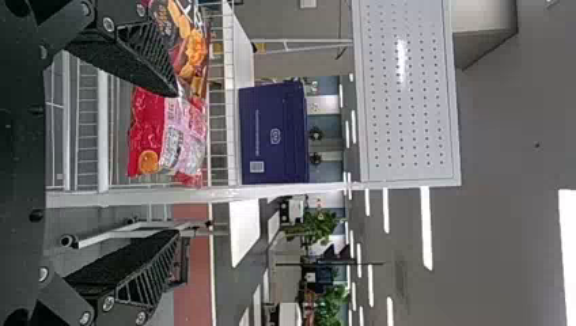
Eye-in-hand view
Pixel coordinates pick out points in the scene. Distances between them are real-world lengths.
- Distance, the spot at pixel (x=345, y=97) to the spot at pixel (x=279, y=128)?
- 528 cm
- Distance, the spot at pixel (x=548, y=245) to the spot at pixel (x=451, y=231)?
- 146 cm
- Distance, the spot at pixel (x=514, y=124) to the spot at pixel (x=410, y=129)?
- 222 cm
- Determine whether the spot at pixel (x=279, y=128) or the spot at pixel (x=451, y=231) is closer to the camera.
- the spot at pixel (x=279, y=128)
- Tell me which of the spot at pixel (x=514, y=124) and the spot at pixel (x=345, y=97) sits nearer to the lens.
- the spot at pixel (x=514, y=124)
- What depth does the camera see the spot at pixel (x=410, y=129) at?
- 56 cm
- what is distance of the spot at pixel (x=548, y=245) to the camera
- 193 cm
